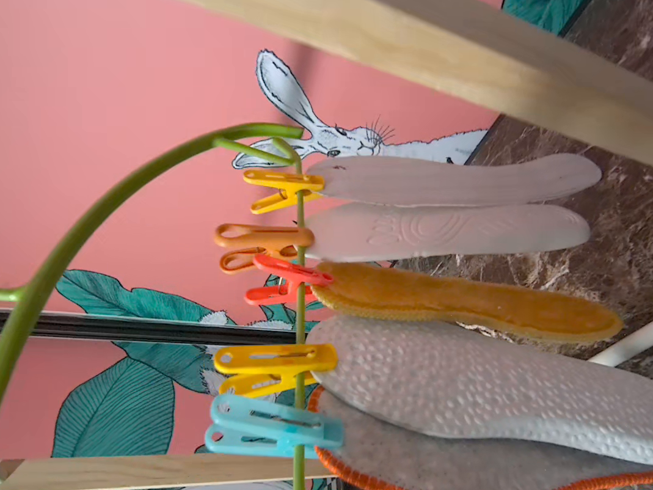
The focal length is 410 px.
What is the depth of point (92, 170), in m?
0.544
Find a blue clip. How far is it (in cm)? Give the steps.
Position in the image: (256, 426)
Endpoints: (214, 422), (343, 435)
Size in the image = sqrt((343 - 214)^2 + (435 - 422)^2) = 130 px
True size: about 5.2 cm
Distance = focal length * true size / size in the image = 410 * 5.2 / 130 = 16.4 cm
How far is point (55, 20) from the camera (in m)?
0.396
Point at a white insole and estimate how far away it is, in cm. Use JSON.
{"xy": [435, 377], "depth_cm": 20.9}
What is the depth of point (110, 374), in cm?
80.2
